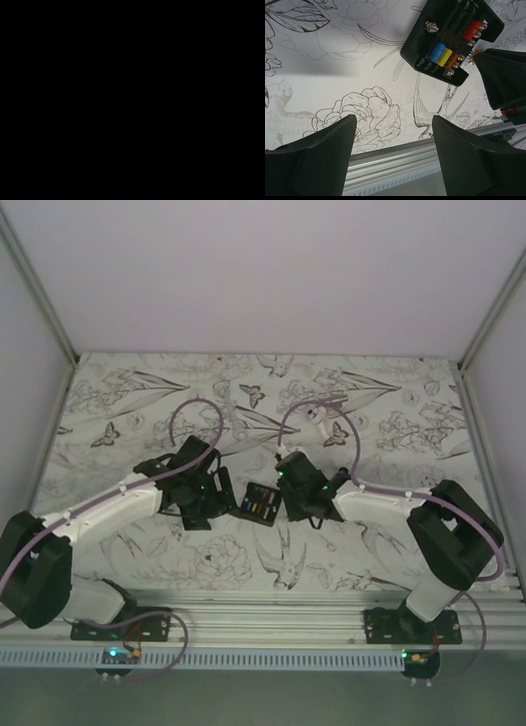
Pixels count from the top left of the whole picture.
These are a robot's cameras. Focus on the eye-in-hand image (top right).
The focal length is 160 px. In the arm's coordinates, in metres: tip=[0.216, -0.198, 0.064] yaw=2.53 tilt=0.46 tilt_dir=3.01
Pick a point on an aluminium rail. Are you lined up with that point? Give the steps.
Aluminium rail: pixel (399, 156)
Spot straight below the gripper: (370, 84)
Offset right in the picture ~ 0.042 m
Offset up in the picture ~ -0.187 m
Picture right, in the arm's axes = (cos(yaw), sin(yaw)) = (cos(2.53), sin(2.53)) = (-0.819, 0.574)
Picture up, in the arm's axes = (-sin(yaw), cos(yaw)) = (-0.574, -0.819)
Move = offset right * picture right + offset up * picture up = 0.042 * (-0.819, 0.574) + (-0.187) * (-0.574, -0.819) = (0.073, 0.177) m
Goal = tip + move = (0.216, -0.198) + (0.073, 0.177) = (0.289, -0.021) m
Distance to move = sqrt(0.073**2 + 0.177**2) = 0.191 m
Lined up (within 0.02 m)? 0.191 >= 0.02, so no
